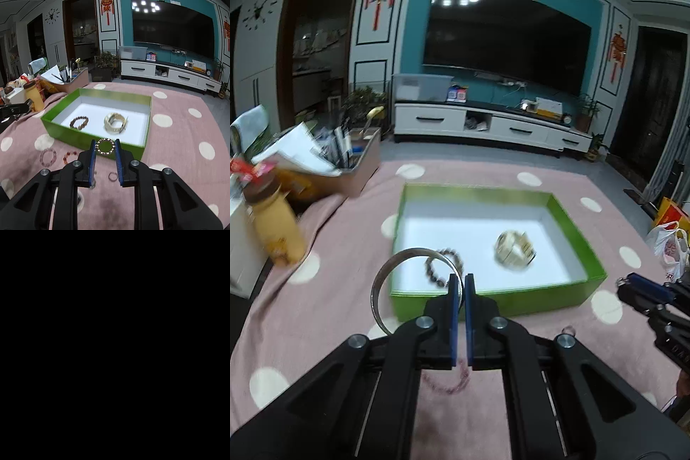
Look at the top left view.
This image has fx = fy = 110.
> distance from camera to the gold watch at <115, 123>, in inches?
13.5
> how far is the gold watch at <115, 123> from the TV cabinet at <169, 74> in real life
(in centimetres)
172.3
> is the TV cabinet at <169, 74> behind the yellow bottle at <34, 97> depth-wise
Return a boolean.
true
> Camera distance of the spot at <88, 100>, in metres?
0.423
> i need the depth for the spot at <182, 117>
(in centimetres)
36.1
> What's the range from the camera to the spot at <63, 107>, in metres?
0.341
